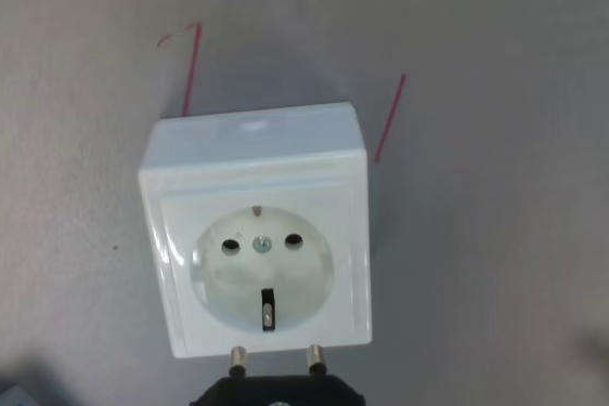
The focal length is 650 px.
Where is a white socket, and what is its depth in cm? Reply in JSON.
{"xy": [256, 197], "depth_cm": 17.1}
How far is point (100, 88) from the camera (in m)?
0.210
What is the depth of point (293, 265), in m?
0.199
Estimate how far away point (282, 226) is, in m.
0.192
